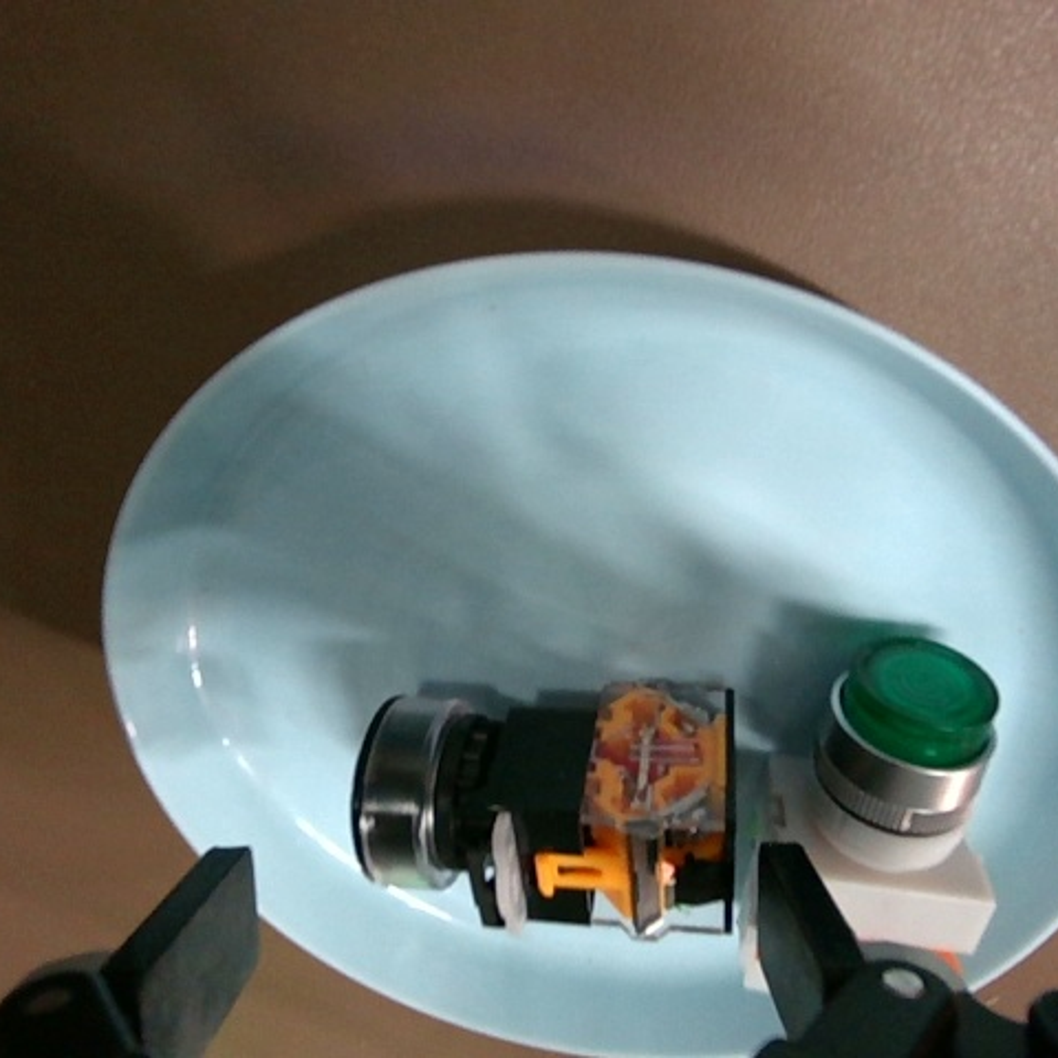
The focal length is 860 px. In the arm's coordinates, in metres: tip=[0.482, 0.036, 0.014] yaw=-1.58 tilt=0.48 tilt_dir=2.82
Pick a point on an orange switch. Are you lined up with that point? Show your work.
Orange switch: pixel (583, 803)
Spot straight below the gripper: (531, 778)
Gap right in the picture ≈ 0.015 m
Gap up in the picture ≈ 0.030 m (measured parallel to the ground, though from here the point appears below the landing spot)
Picture right, in the arm's axes = (cos(yaw), sin(yaw)) = (cos(-1.58), sin(-1.58)) = (-0.009, -1.000)
Picture up, in the arm's axes = (-sin(yaw), cos(yaw)) = (1.000, -0.009)
Move = gap right × picture right + gap up × picture up = 0.015 × (-0.009, -1.000) + 0.030 × (1.000, -0.009) = (0.030, -0.015) m
Goal = tip + move = (0.482, 0.036) + (0.030, -0.015) = (0.512, 0.021) m
Distance to move = √(0.030² + (-0.015)²) = 0.034 m
Lined up (within 0.02 m)? 0.034 ≥ 0.02, so no
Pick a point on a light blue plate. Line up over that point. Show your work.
Light blue plate: pixel (583, 488)
Spot straight below the gripper: (531, 778)
Gap right in the picture ≈ 0.011 m
Gap up in the picture ≈ 0.072 m
Picture right, in the arm's axes = (cos(yaw), sin(yaw)) = (cos(-1.58), sin(-1.58)) = (-0.009, -1.000)
Picture up, in the arm's axes = (-sin(yaw), cos(yaw)) = (1.000, -0.009)
Move = gap right × picture right + gap up × picture up = 0.011 × (-0.009, -1.000) + 0.072 × (1.000, -0.009) = (0.072, -0.012) m
Goal = tip + move = (0.482, 0.036) + (0.072, -0.012) = (0.554, 0.024) m
Distance to move = √(0.072² + (-0.012)²) = 0.073 m
Lined up already (within 0.02 m)? 0.073 ≥ 0.02, so no
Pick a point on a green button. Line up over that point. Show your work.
Green button: pixel (913, 772)
Spot straight below the gripper: (531, 778)
Gap right in the picture ≈ 0.066 m
Gap up in the picture ≈ 0.040 m
Picture right, in the arm's axes = (cos(yaw), sin(yaw)) = (cos(-1.58), sin(-1.58)) = (-0.009, -1.000)
Picture up, in the arm's axes = (-sin(yaw), cos(yaw)) = (1.000, -0.009)
Move = gap right × picture right + gap up × picture up = 0.066 × (-0.009, -1.000) + 0.040 × (1.000, -0.009) = (0.039, -0.066) m
Goal = tip + move = (0.482, 0.036) + (0.039, -0.066) = (0.521, -0.030) m
Distance to move = √(0.039² + (-0.066)²) = 0.077 m
Lined up already (within 0.02 m)? 0.077 ≥ 0.02, so no
